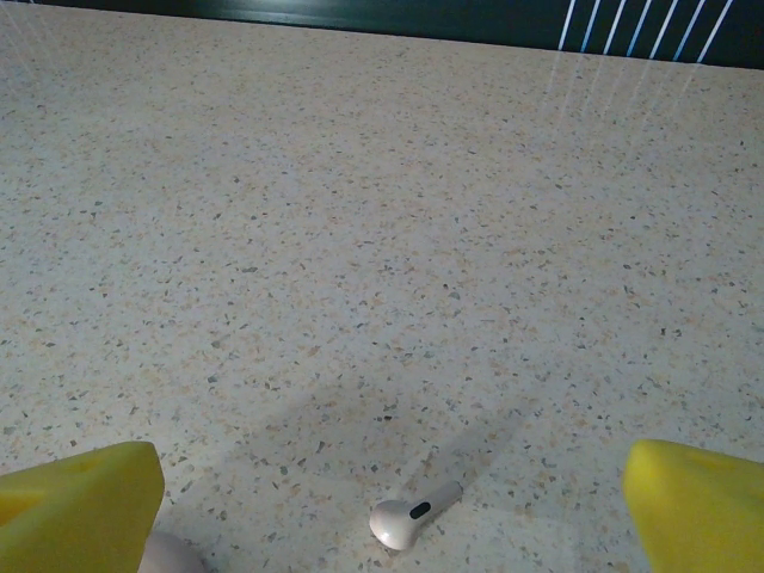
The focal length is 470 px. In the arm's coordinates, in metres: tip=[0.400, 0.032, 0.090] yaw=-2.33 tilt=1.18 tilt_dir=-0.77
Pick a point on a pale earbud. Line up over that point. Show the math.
Pale earbud: at (412, 515)
Spot straight below the gripper: (385, 548)
Gap right in the picture ~ 0.008 m
Gap up in the picture ~ 0.009 m
Picture right, in the arm's axes = (cos(yaw), sin(yaw)) = (cos(-2.33), sin(-2.33)) = (-0.688, -0.725)
Picture up, in the arm's axes = (-sin(yaw), cos(yaw)) = (0.725, -0.688)
Move = gap right * picture right + gap up * picture up = 0.008 * (-0.688, -0.725) + 0.009 * (0.725, -0.688) = (0.001, -0.012) m
Goal = tip + move = (0.400, 0.032) + (0.001, -0.012) = (0.401, 0.020) m
Distance to move = sqrt(0.001**2 + (-0.012)**2) = 0.012 m
Already lined up (within 0.02 m)? 0.012 < 0.02, so yes
